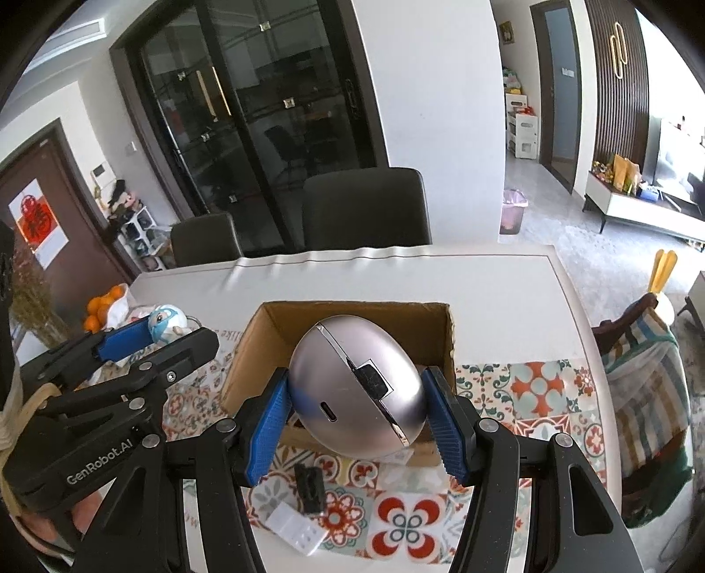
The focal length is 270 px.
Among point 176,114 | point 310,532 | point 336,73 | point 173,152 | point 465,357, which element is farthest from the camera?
point 173,152

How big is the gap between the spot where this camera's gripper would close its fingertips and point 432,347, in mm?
220

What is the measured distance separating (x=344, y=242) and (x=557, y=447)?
0.76 m

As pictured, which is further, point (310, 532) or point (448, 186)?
point (448, 186)

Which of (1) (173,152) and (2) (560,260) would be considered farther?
(1) (173,152)

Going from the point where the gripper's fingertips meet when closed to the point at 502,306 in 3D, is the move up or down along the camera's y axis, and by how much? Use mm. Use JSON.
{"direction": "up", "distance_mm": 31}

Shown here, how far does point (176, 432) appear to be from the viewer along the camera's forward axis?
0.39 metres

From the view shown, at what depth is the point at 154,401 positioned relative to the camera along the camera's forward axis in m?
0.08

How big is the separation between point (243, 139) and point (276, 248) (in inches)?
33.61

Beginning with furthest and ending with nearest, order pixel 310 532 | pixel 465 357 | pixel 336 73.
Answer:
pixel 336 73
pixel 465 357
pixel 310 532

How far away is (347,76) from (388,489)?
4.790 ft

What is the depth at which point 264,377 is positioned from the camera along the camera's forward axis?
0.33 metres

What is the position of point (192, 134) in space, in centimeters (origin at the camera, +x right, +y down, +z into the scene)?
(-109.2, -112.4, 130.0)

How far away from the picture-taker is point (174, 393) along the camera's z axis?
447 millimetres

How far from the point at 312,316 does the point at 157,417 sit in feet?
0.84

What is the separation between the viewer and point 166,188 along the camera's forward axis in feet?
4.79

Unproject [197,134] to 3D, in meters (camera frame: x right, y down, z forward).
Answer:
(-1.048, -1.115, 1.300)

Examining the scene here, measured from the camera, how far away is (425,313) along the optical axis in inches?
11.13

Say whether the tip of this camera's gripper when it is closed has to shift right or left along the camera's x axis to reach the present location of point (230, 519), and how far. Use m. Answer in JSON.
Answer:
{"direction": "left", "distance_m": 0.029}

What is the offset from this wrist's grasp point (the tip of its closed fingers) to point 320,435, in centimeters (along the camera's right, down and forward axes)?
(-1.5, 1.5, -3.2)

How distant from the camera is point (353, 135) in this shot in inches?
47.19

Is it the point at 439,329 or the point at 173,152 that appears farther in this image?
the point at 173,152

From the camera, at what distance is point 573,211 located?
5.604 feet

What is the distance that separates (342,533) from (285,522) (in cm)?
7.3

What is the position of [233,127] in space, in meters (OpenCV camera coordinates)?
(-0.734, -1.051, 1.244)

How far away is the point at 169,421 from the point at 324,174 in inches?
29.38

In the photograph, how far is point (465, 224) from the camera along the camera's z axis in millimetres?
1389
